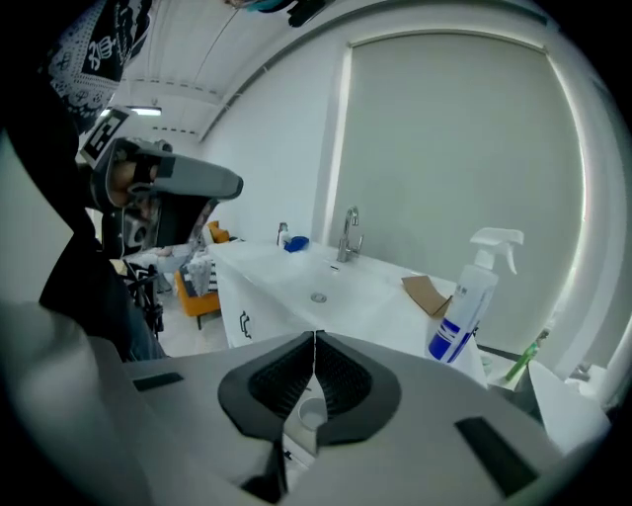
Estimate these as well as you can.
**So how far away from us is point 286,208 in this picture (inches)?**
Close to 38.2 inches.

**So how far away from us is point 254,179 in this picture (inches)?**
Close to 46.4 inches.

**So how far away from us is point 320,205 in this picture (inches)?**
Close to 34.2 inches.

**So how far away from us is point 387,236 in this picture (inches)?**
Close to 30.6 inches.

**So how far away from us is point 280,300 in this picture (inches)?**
Close to 12.2 inches.

